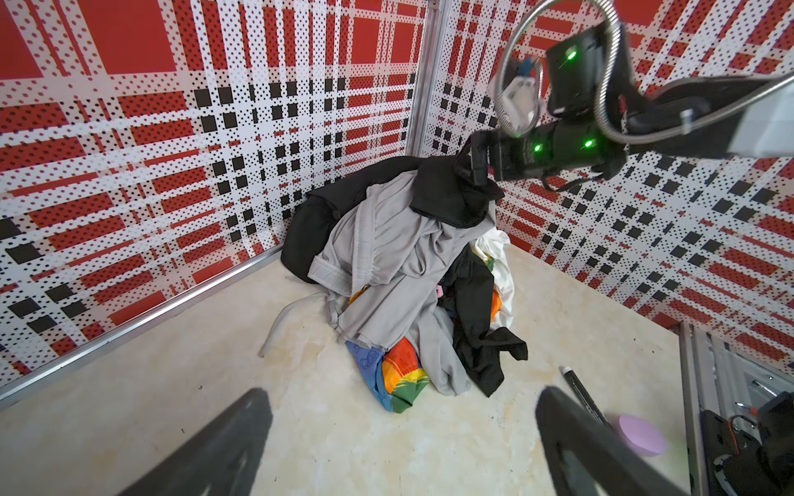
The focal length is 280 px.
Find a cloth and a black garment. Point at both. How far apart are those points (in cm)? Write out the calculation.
Cloth: pixel (489, 245), depth ≈ 54.8 cm
Black garment: pixel (332, 200), depth ≈ 51.9 cm
Offset across the image ≈ 31.2 cm
Depth offset = 54.8 − 51.9 = 2.9 cm
Total distance = √(offset across the image² + depth offset²) = √(31.2² + 2.9²) = 31.3 cm
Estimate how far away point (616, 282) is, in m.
0.640
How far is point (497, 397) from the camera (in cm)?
41.6
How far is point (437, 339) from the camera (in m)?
0.399
